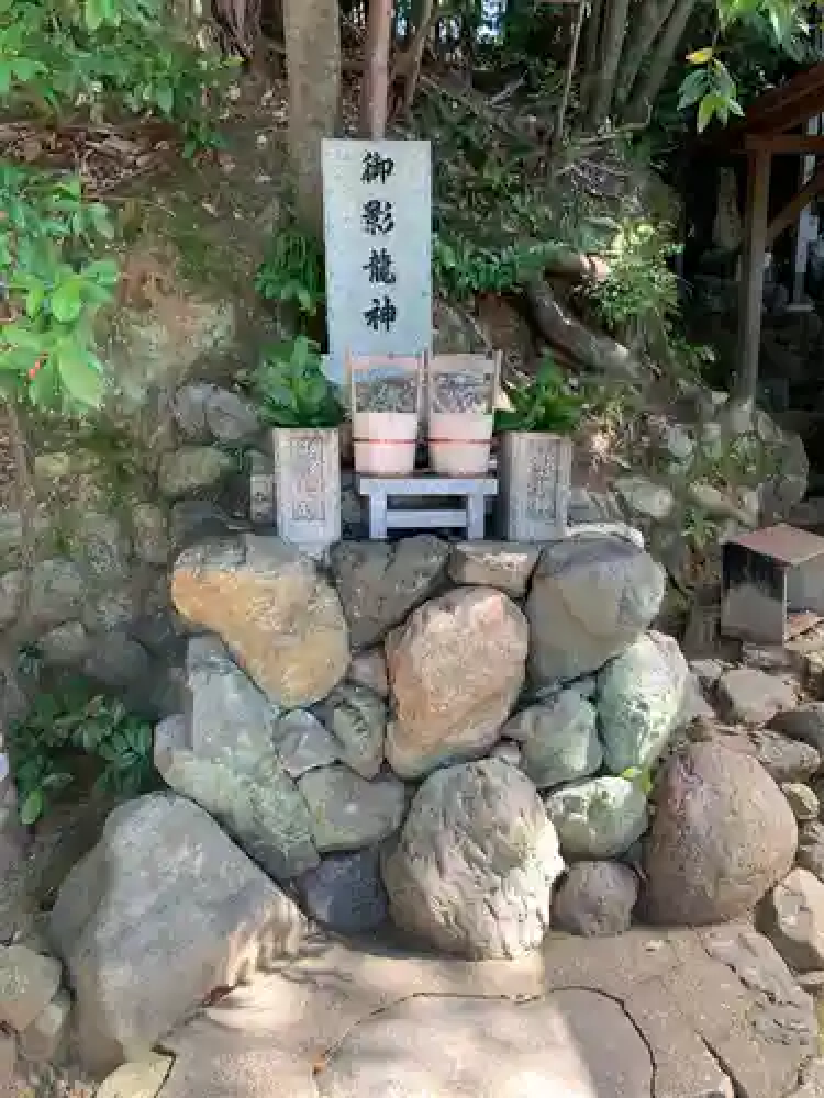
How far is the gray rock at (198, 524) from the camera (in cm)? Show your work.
Edges: (168, 524), (227, 524)
Physical size: about 24.1 cm
Size in the image = 227 - 168 = 59 px
Focal length: about 1020 px
Depth = focal length * physical size / size in the image = 1020 * 24.1 / 59 = 416.6 cm
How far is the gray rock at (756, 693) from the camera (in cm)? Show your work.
Edges: (716, 696), (797, 696)
Physical size: about 37.8 cm
Size in the image = 797 - 716 = 81 px
Depth = focal length * physical size / size in the image = 1020 * 37.8 / 81 = 476.0 cm
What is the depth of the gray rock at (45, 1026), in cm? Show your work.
Edges: (70, 1001), (21, 1054)
Physical size: about 22.5 cm
Size in the image = sqrt((70 - 21)^2 + (1054 - 1001)^2) = 72 px
Depth = focal length * physical size / size in the image = 1020 * 22.5 / 72 = 318.8 cm
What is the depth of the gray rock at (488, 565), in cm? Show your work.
Edges: (449, 555), (532, 572)
Physical size: about 30.3 cm
Size in the image = sqrt((532 - 449)^2 + (572 - 555)^2) = 85 px
Depth = focal length * physical size / size in the image = 1020 * 30.3 / 85 = 363.6 cm
